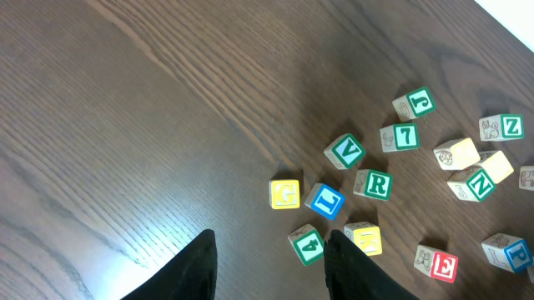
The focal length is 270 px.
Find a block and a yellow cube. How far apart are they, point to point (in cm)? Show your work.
Block: at (325, 199), depth ~ 29.4 cm
Yellow cube: at (284, 192), depth ~ 29.1 cm
Difference across the image ~ 4.5 cm
Depth difference = 29.4 - 29.1 = 0.3 cm
Distance = sqrt(difference across the image**2 + depth difference**2) = sqrt(4.5**2 + 0.3**2) = 4.5 cm
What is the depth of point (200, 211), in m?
0.311
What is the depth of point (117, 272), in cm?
29.7
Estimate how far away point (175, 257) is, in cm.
7.2
